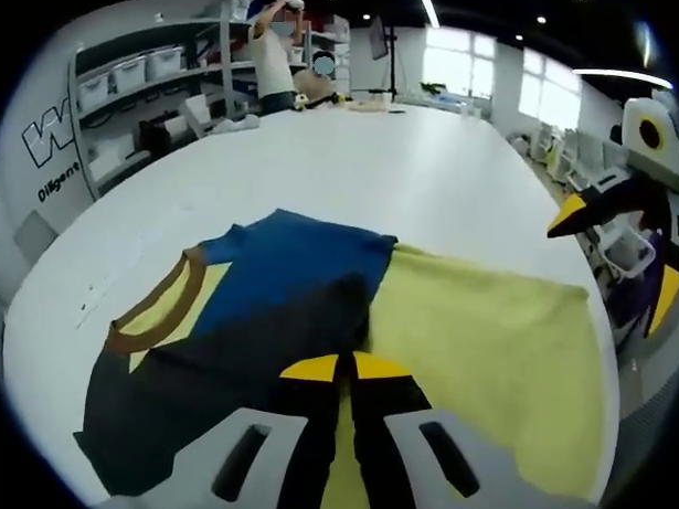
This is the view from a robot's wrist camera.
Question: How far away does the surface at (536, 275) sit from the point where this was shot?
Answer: Depth: 18.4 centimeters.

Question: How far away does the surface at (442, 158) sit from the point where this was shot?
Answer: Depth: 43.6 centimeters.

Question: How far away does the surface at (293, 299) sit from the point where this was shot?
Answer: Depth: 17.3 centimeters.

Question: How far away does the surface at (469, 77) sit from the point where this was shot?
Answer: Depth: 342.8 centimeters.

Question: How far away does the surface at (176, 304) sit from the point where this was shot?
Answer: Depth: 17.0 centimeters.

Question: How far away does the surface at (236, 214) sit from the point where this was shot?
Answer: Depth: 28.2 centimeters.

